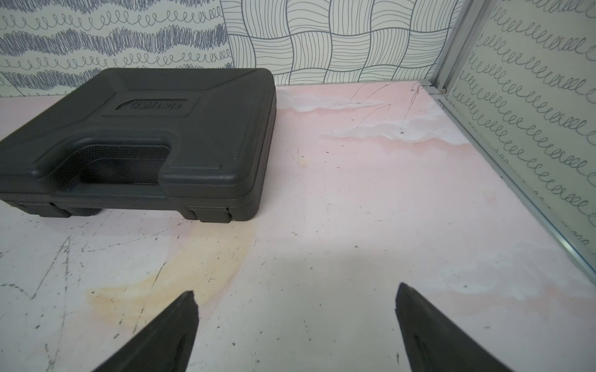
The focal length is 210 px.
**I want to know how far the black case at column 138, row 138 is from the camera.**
187 millimetres

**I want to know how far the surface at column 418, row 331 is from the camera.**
82 millimetres

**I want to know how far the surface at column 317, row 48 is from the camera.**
369 millimetres

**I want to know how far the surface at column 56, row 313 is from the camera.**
159 millimetres

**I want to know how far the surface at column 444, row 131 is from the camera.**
294 millimetres

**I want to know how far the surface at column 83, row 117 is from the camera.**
202 millimetres

